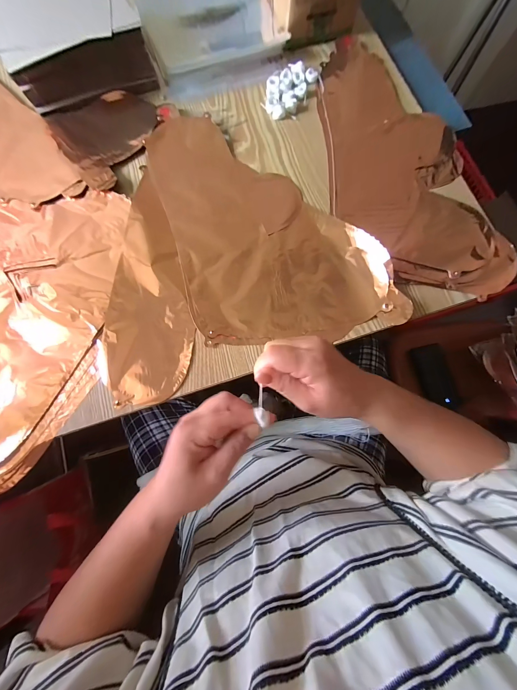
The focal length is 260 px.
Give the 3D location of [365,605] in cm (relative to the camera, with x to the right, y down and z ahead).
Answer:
(7.5, 18.3, 18.3)

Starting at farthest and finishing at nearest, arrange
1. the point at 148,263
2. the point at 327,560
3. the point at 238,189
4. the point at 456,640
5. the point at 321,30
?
the point at 321,30 > the point at 238,189 > the point at 148,263 > the point at 327,560 > the point at 456,640

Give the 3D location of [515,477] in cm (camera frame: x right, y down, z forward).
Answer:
(23.0, 11.8, 23.3)

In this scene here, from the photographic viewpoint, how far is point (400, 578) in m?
0.195

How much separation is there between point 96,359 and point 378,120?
1.895 ft

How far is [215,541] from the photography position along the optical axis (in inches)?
11.71

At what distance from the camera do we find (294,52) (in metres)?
0.465

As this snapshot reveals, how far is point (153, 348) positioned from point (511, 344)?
2.489ft

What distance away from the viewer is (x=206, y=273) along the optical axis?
0.366m

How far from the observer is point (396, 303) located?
34.0cm

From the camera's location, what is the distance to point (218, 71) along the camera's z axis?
1.491ft

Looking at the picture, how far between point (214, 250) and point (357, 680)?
41.8 cm

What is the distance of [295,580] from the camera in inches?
8.28

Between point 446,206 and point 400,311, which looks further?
point 446,206

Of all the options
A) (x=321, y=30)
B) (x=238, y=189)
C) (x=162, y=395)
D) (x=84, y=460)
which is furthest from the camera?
(x=84, y=460)

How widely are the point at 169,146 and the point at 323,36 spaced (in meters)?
0.348

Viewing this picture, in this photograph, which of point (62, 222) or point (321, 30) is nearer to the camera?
point (62, 222)

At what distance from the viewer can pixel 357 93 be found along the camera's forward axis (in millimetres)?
443

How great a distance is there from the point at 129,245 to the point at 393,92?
0.512 meters

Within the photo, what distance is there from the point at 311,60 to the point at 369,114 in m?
0.149

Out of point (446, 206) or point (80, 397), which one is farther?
point (446, 206)

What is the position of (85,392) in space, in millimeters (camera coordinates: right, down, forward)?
(-219, 60, 330)

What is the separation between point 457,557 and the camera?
0.205 m
